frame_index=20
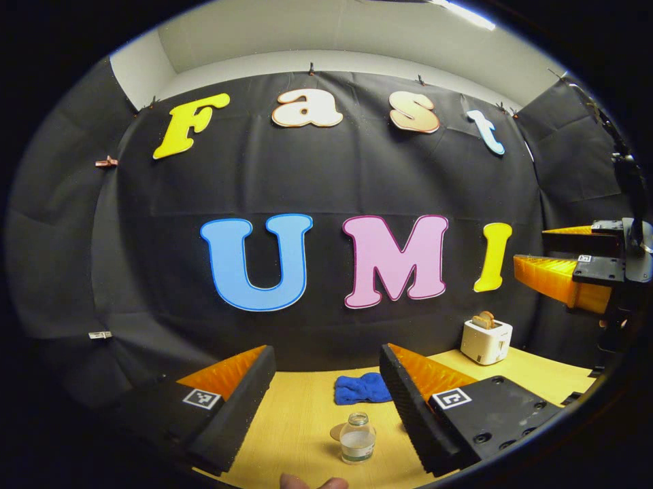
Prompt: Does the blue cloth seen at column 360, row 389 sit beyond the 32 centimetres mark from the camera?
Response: Yes.

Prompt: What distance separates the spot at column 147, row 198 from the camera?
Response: 54.9 centimetres.

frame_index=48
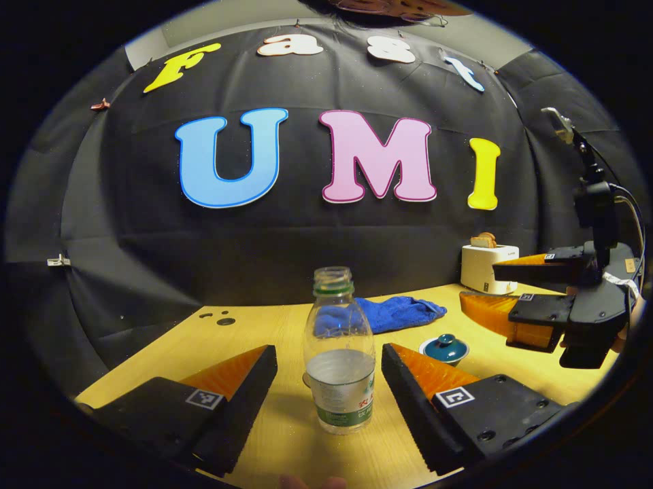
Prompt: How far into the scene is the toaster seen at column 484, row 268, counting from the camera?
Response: 55.9 centimetres.

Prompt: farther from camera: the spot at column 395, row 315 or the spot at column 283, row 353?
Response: The spot at column 395, row 315.

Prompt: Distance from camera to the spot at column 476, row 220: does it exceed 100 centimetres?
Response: No.

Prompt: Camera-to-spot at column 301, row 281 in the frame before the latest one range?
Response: 59.5 centimetres.

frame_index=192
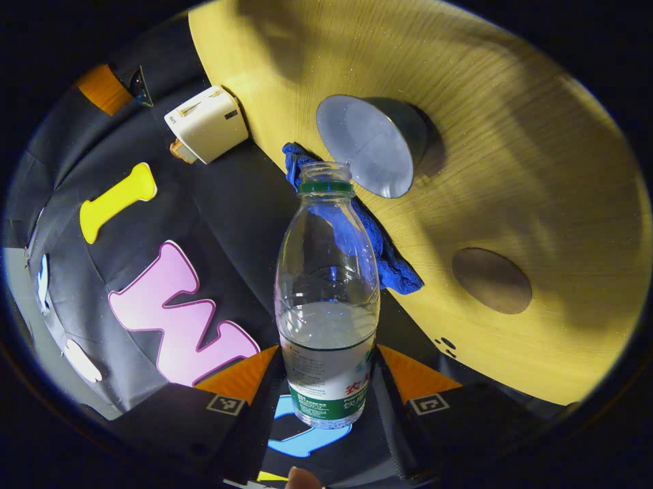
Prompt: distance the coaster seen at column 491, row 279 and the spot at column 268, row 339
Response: 41.7 centimetres.

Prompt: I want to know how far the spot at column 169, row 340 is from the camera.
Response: 34.6 centimetres.

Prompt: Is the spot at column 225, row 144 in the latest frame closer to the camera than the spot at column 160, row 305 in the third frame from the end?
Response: Yes.

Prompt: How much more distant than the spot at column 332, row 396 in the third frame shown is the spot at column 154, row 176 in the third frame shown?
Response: 33.8 centimetres.

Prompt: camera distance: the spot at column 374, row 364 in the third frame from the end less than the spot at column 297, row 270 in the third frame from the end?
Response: No.

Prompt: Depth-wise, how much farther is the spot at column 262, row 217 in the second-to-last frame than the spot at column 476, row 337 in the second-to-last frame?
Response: 20.6 centimetres.

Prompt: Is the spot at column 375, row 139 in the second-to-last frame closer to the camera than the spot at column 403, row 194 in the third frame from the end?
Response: Yes.

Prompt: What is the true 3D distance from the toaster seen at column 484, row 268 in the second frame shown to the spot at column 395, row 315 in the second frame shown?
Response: 36.3 centimetres.

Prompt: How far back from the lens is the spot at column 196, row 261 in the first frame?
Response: 57.1 centimetres.

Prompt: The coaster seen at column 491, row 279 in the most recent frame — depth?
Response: 17.2 centimetres.

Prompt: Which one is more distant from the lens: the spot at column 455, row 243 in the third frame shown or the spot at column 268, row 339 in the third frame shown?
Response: The spot at column 268, row 339 in the third frame shown.

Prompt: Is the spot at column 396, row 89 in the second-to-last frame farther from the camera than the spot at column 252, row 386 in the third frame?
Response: Yes.

